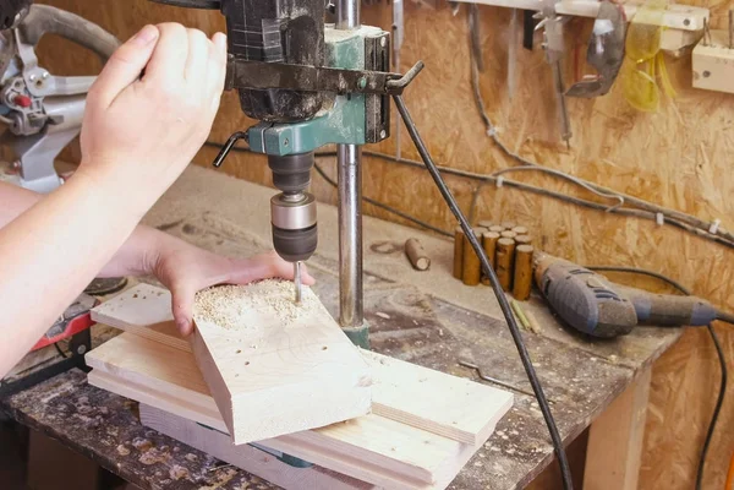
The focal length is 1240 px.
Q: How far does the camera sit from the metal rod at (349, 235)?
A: The camera is 145.4 centimeters from the metal rod at (349, 235).
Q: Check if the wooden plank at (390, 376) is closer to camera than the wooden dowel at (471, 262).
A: yes
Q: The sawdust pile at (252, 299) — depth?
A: It's roughly 141.8 centimeters from the lens.
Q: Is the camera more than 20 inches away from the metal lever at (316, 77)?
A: yes
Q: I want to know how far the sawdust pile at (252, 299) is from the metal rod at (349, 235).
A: The distance is about 13.7 centimeters.
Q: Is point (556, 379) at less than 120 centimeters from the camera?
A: no
